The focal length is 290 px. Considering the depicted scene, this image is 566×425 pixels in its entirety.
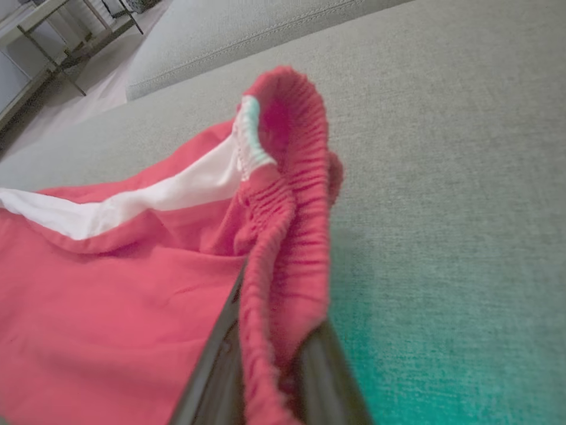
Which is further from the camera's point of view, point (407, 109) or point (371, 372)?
point (407, 109)

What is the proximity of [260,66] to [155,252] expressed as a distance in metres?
0.203

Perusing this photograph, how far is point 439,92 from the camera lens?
164mm

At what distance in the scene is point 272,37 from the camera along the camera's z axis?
43.6cm

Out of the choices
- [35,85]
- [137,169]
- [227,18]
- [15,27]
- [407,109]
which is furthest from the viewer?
[35,85]

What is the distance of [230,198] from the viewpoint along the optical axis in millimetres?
117

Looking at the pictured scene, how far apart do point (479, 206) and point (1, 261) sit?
0.999 feet

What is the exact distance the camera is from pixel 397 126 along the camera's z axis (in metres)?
0.158

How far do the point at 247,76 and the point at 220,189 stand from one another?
0.611 feet

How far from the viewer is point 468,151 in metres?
0.135

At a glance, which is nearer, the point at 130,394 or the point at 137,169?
the point at 130,394

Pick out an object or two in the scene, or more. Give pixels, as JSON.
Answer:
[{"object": "gathered waistband", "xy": [280, 236]}]

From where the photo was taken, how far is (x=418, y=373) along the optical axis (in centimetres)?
9.3

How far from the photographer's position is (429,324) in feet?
0.330

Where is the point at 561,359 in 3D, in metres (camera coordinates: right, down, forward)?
(0.084, 0.044, 0.084)

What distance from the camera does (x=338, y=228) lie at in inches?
5.27

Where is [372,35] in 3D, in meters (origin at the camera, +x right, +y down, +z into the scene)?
(0.068, -0.135, 0.234)
